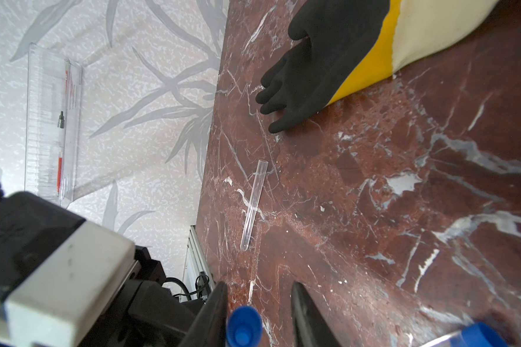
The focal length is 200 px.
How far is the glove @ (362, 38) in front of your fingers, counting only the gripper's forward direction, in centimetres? Still 12.8 centimetres.
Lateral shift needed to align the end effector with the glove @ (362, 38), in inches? Roughly 3.3 inches to the right.
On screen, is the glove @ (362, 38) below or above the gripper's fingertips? In the image, the glove @ (362, 38) is above the gripper's fingertips.
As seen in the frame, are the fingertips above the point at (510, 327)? Yes.
